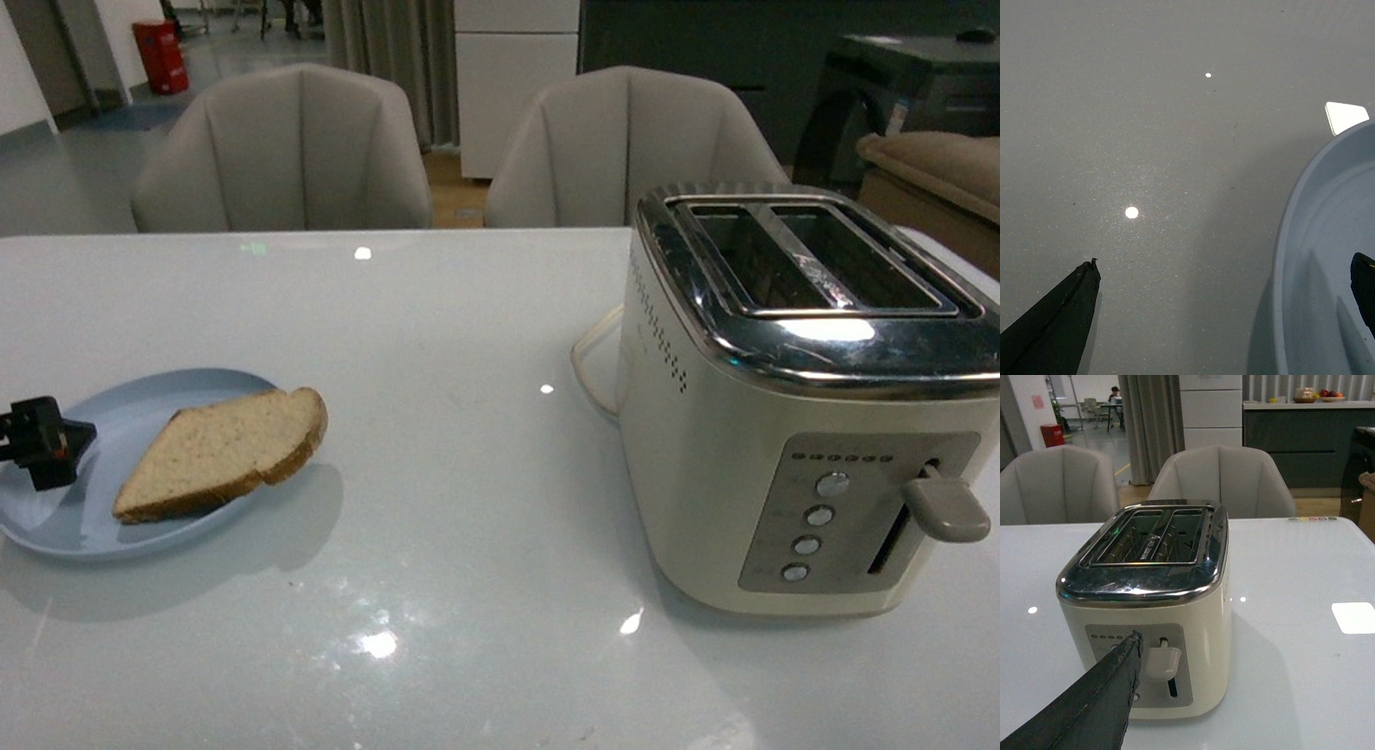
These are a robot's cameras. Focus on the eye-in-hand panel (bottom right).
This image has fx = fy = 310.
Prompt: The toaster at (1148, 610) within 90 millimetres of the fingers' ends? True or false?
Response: False

